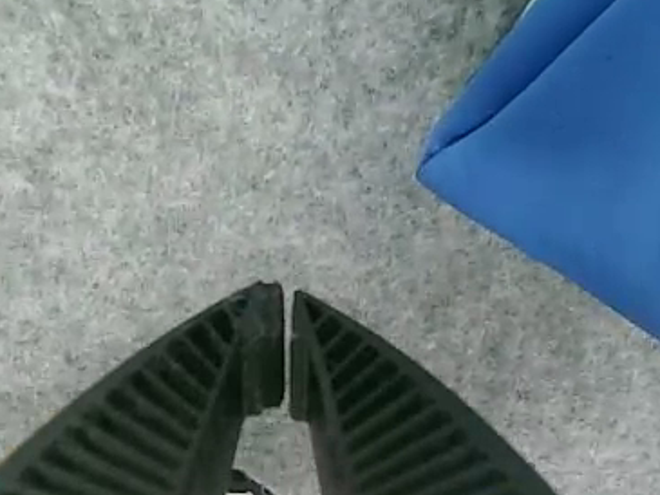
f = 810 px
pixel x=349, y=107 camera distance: 21 cm.
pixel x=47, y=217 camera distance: 22 cm.
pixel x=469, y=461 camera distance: 10 cm.
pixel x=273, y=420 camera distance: 25 cm.
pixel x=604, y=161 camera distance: 15 cm.
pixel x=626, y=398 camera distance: 25 cm.
